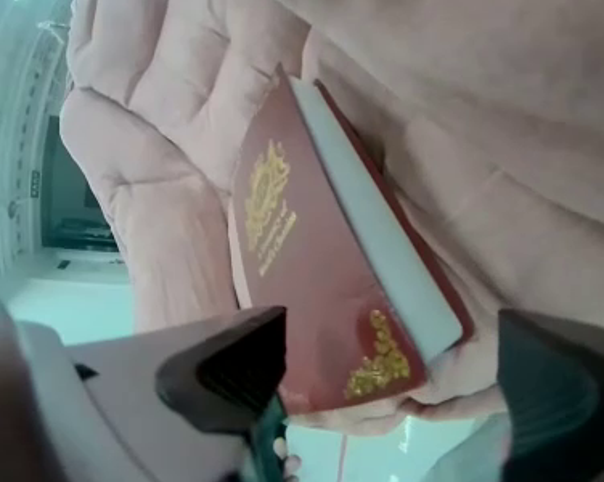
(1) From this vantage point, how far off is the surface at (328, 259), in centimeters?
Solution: The camera is separated from the surface at (328, 259) by 13.4 cm.
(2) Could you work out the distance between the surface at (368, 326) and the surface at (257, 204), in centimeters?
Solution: Measured point to point, the surface at (368, 326) and the surface at (257, 204) are 15.3 cm apart.
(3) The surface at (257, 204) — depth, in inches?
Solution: In camera coordinates, the surface at (257, 204) has a depth of 8.9 in.
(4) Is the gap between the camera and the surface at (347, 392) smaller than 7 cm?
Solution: Nope
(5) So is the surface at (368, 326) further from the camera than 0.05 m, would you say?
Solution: Yep
